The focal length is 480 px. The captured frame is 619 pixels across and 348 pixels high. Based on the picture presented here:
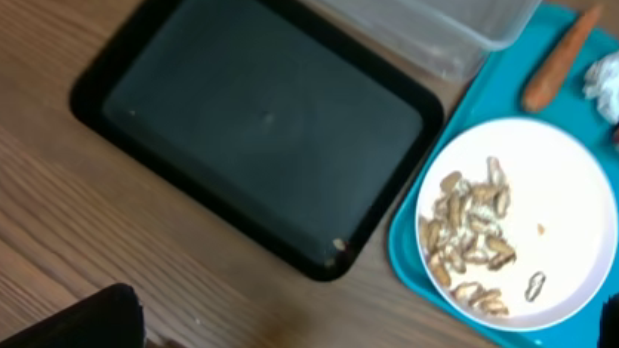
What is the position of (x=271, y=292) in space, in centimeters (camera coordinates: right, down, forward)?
(-3.1, 10.2, 43.2)

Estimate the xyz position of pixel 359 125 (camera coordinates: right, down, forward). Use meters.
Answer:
(0.046, -0.045, 0.436)

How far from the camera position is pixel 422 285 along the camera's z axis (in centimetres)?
41.6

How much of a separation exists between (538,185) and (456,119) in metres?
0.098

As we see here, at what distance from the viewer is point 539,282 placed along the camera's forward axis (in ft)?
1.374

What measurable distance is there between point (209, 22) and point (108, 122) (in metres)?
0.124

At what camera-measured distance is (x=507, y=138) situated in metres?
0.422

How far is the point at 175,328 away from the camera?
0.433 meters

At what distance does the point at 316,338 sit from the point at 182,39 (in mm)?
290

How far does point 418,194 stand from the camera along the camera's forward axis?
16.61 inches

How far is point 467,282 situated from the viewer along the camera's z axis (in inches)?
16.37

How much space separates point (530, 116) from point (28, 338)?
0.444 metres

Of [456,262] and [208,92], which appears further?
[208,92]

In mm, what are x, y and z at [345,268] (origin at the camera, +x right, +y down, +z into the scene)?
(33, 82, 425)

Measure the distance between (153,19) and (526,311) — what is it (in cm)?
42.4

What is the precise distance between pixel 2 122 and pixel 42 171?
5.5 cm

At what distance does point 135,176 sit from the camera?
44.0 cm

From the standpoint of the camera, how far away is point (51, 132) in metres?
0.444

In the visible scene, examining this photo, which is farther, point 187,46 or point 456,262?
point 187,46

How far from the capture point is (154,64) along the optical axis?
0.445m
